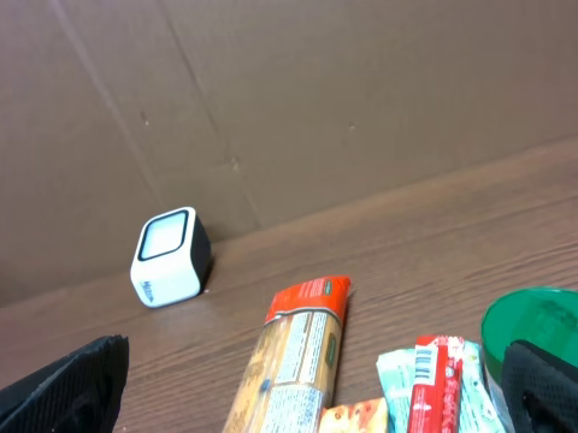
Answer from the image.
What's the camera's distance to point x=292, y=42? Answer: 21.1 inches
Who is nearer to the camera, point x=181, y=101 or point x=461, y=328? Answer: point x=461, y=328
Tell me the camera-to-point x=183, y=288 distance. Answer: 20.9 inches
